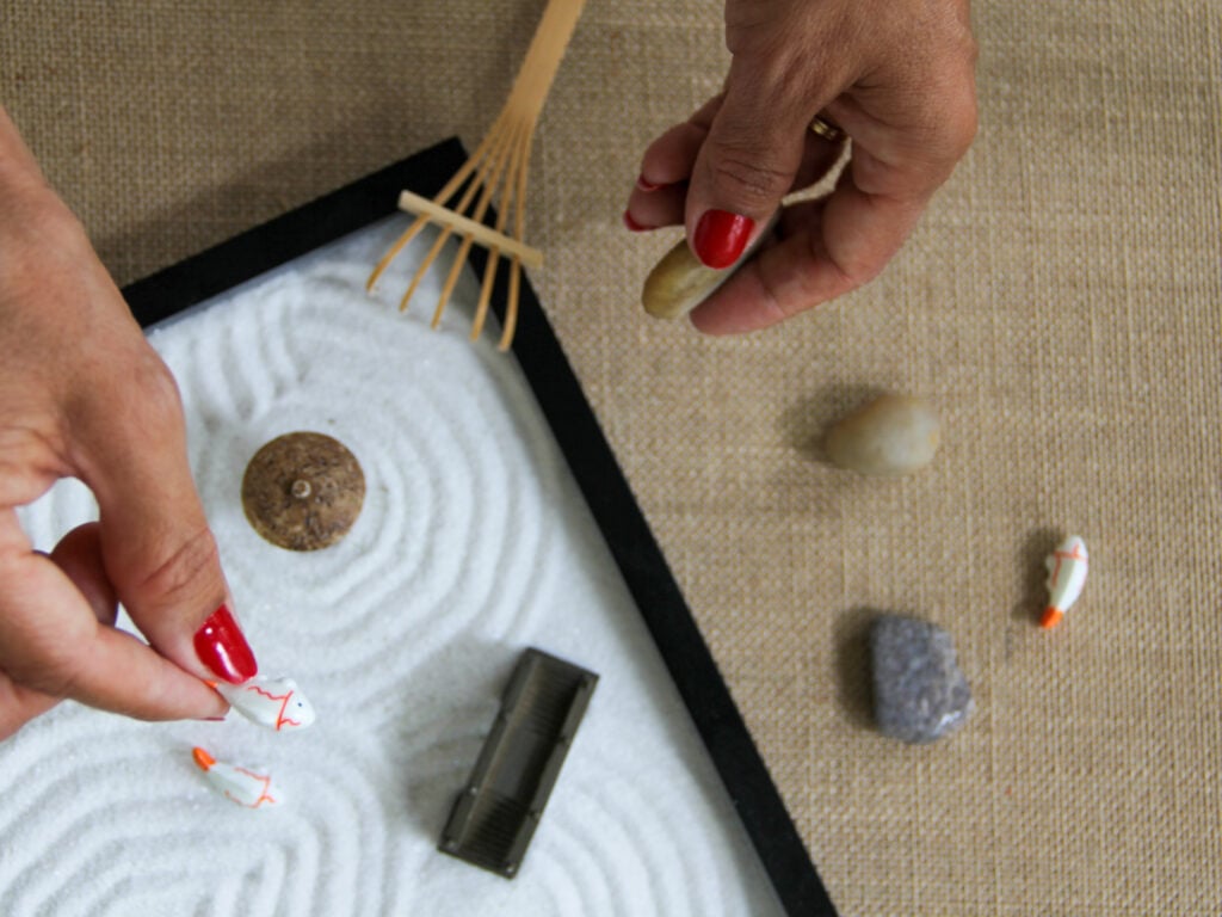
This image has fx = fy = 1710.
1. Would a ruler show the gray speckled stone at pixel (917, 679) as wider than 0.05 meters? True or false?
False
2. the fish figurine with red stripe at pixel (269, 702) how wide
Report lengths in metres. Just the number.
0.010
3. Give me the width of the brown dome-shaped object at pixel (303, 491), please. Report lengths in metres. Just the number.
0.028
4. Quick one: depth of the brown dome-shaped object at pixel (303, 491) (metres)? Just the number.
0.371
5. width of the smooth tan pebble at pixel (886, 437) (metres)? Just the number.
0.018
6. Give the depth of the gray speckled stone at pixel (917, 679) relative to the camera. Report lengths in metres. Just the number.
0.395
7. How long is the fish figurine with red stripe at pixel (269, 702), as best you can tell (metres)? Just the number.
0.023
